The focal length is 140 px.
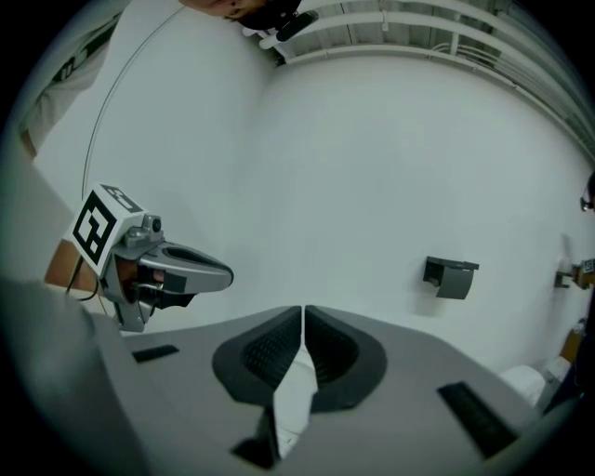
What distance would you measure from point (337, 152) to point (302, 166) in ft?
0.602

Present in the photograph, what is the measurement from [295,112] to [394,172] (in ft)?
2.285

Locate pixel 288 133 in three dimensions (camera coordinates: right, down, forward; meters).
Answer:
(-0.067, -0.602, 0.706)

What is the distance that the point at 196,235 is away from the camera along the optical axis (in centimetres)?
63.8

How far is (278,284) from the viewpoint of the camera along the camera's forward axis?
0.671 m

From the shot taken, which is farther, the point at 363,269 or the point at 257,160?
the point at 257,160

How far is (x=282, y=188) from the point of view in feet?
2.280

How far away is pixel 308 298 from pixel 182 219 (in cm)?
70.5

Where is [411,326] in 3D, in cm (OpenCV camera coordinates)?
(45.0, 36.6, 41.9)

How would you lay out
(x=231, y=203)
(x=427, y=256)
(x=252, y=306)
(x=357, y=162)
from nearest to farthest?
(x=427, y=256) → (x=357, y=162) → (x=252, y=306) → (x=231, y=203)

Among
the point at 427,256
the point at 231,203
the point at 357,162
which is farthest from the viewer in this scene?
the point at 231,203

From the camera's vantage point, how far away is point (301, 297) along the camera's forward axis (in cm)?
61.8

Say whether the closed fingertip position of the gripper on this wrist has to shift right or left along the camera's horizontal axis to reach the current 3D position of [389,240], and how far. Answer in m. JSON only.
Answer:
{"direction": "right", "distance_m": 0.350}

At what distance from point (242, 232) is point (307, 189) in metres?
0.451

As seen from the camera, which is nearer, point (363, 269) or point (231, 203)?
point (363, 269)

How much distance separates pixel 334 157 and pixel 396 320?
756 millimetres

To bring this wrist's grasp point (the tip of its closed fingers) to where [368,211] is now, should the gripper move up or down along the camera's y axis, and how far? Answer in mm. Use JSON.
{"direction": "up", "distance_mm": 154}

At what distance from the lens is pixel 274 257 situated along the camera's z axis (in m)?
0.689

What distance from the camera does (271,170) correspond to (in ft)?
2.395

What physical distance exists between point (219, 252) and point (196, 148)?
1.966 ft

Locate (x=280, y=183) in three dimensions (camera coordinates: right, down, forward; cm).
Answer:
(-10.4, -27.8, 70.1)

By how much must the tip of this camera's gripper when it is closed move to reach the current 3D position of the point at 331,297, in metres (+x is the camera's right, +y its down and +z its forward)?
(0.140, 0.205, 0.458)

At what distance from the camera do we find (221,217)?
77.2 cm

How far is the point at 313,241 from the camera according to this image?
2.007ft

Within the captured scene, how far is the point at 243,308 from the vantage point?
2.500 feet

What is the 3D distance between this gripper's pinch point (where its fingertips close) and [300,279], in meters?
0.539

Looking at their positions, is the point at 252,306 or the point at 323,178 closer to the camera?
the point at 323,178
